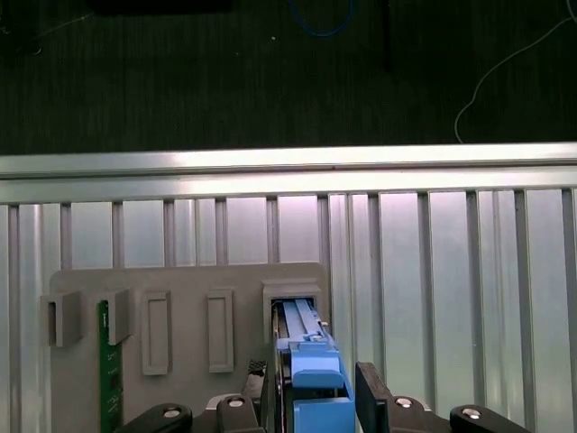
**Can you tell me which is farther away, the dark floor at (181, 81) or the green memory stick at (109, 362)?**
dark floor

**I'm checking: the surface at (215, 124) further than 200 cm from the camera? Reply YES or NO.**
NO

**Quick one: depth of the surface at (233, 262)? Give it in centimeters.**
27.5

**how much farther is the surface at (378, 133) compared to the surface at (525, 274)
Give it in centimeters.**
80.5

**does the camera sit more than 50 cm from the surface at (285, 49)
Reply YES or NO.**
YES

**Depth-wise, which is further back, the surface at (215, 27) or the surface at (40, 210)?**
surface at (215, 27)

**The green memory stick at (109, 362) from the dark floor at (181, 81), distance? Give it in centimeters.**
99.7

